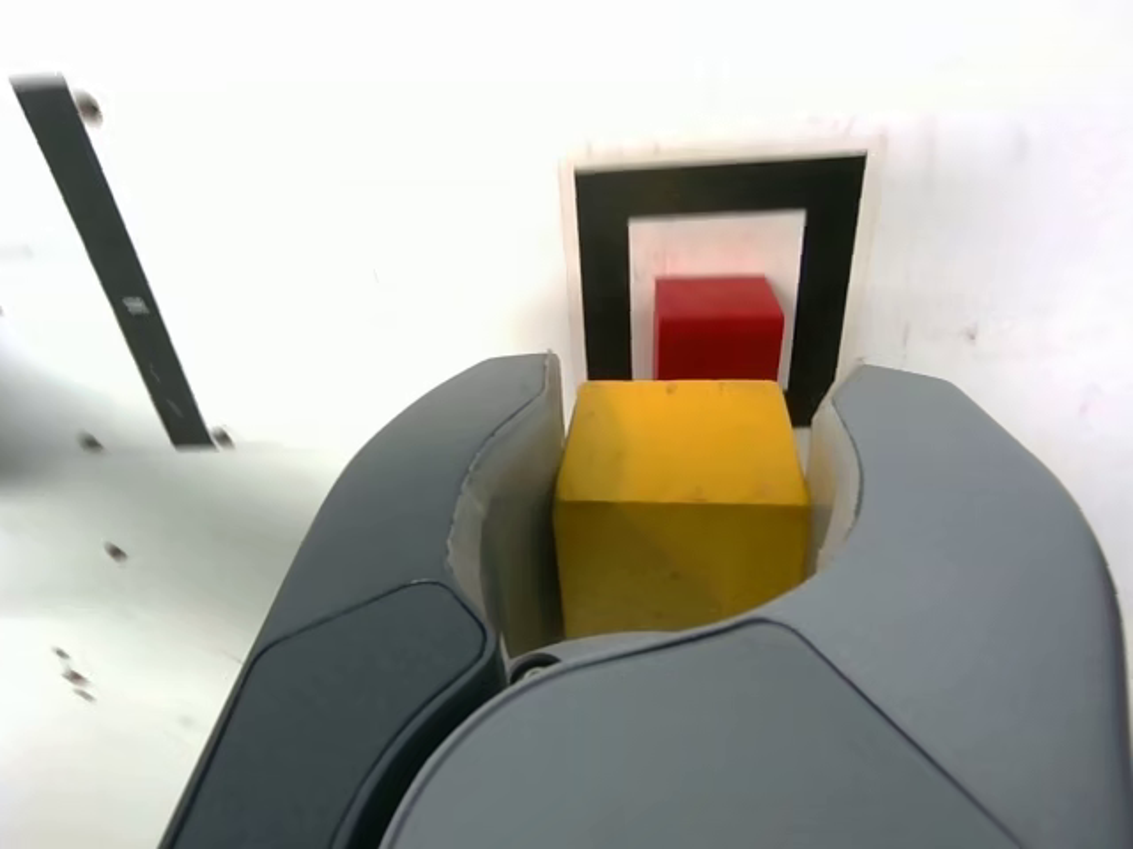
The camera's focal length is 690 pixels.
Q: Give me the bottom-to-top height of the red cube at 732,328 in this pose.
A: 4.1 cm
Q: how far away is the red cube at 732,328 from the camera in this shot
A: 22.0 cm
